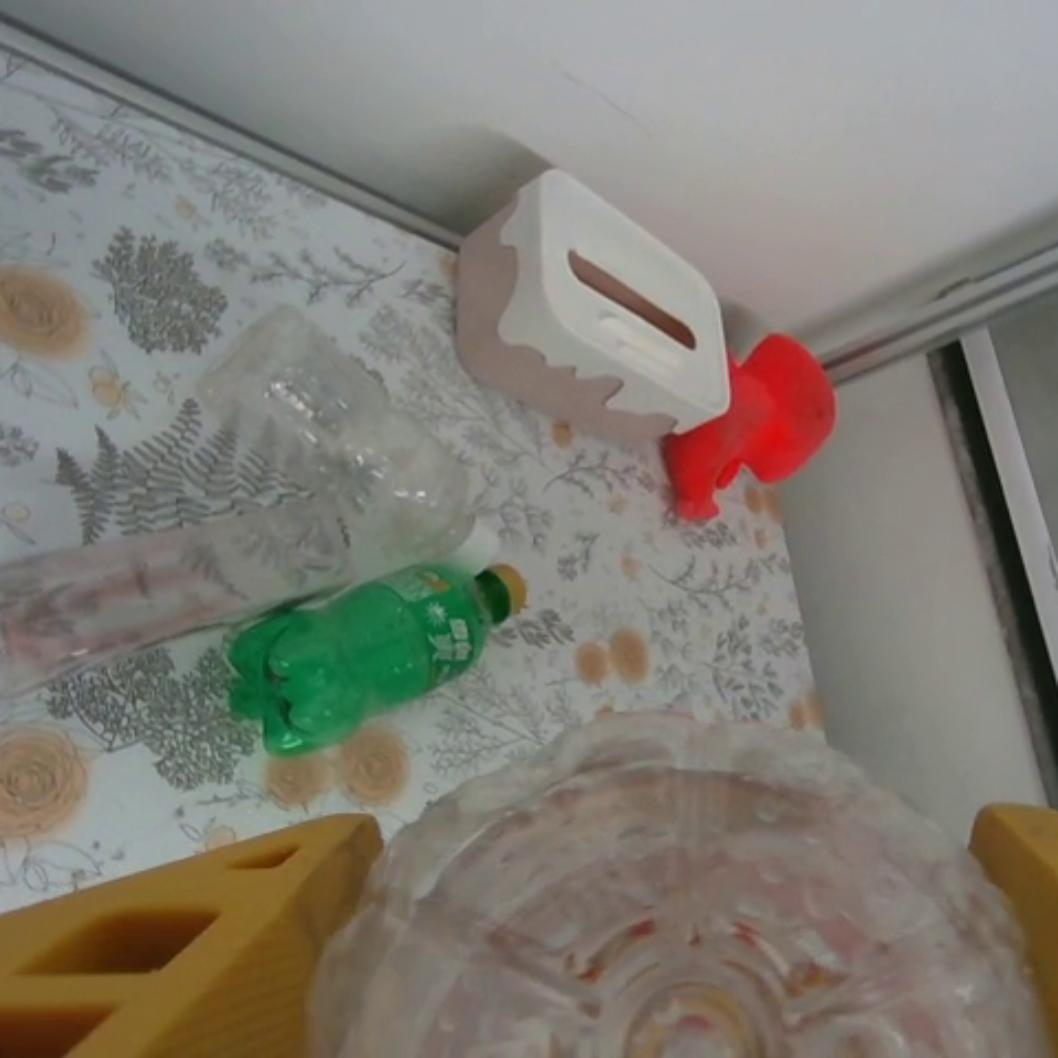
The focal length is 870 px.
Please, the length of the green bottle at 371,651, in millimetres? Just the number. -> 148
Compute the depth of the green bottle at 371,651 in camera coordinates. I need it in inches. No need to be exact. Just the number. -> 15
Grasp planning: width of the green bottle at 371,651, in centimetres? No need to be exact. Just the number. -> 6
